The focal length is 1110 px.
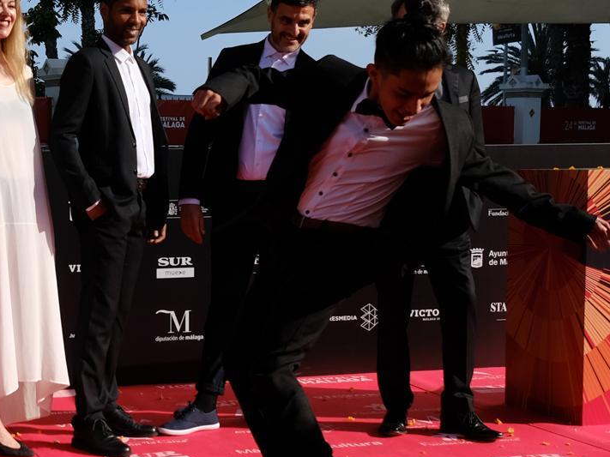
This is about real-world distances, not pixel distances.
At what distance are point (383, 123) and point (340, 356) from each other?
327 centimetres

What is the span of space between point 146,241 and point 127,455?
96cm

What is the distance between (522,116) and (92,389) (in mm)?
19959

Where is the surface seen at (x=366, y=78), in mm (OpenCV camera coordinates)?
(183, -447, 3333)

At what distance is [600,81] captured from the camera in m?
51.8

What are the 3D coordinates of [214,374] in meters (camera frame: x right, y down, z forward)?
(-0.41, 0.66, 4.99)

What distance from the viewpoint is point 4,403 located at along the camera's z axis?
4499 mm

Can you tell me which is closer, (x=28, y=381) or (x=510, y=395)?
(x=28, y=381)

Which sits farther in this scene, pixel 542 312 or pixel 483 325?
pixel 483 325

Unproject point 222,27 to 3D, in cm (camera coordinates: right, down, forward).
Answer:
(-69, -169, 934)

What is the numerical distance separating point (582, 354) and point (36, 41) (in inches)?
350

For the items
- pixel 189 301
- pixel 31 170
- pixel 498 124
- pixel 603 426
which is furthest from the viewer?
pixel 498 124

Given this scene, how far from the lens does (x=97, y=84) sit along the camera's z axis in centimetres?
447

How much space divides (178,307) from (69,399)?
2.61ft

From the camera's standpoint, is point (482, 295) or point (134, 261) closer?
point (134, 261)

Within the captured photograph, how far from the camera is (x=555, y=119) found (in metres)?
23.4

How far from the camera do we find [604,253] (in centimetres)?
512

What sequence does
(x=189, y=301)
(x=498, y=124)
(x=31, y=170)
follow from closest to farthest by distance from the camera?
1. (x=31, y=170)
2. (x=189, y=301)
3. (x=498, y=124)

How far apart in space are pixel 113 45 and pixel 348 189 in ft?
5.60

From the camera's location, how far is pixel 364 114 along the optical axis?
320 cm

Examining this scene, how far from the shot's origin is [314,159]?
3.34m

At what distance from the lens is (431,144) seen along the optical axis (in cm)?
330

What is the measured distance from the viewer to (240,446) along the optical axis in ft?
15.1
